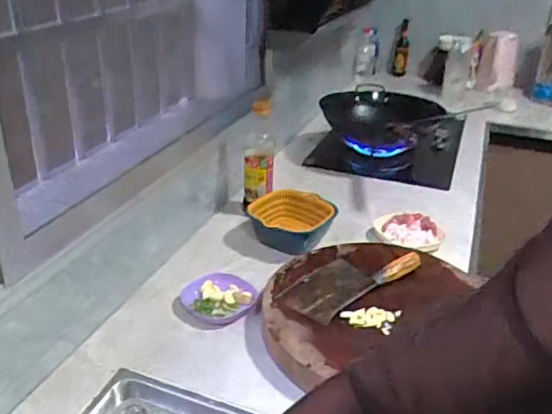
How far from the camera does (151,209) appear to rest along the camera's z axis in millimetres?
1120

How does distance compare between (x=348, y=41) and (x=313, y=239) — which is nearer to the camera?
(x=313, y=239)

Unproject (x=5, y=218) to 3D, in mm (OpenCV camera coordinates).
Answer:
(-363, 16, 723)

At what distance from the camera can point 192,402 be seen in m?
0.829

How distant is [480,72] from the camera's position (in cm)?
241.1

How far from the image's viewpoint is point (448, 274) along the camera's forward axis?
1.045m

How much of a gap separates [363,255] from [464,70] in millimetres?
1532

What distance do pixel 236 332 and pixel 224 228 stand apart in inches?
14.74

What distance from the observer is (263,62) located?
188.4cm

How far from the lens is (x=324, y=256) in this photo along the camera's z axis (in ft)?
3.584

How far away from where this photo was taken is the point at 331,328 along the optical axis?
2.967 feet

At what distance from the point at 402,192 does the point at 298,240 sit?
475 millimetres

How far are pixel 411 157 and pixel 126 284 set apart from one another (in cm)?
95.9

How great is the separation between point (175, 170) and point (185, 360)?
1.512 ft

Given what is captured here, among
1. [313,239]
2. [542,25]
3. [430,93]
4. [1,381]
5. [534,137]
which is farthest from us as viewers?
[430,93]

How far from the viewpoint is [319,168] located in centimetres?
164.5

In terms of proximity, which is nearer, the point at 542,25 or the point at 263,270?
the point at 263,270

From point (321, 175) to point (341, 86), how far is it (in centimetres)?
126.0

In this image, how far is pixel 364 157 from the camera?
168.0 cm

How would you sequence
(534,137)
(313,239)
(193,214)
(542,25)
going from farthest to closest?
(542,25) → (534,137) → (193,214) → (313,239)

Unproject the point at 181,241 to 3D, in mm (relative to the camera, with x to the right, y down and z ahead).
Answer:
(-215, 79, 1246)

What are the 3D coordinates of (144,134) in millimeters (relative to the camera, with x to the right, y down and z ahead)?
(-333, -184, 1384)

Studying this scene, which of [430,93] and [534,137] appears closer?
[534,137]
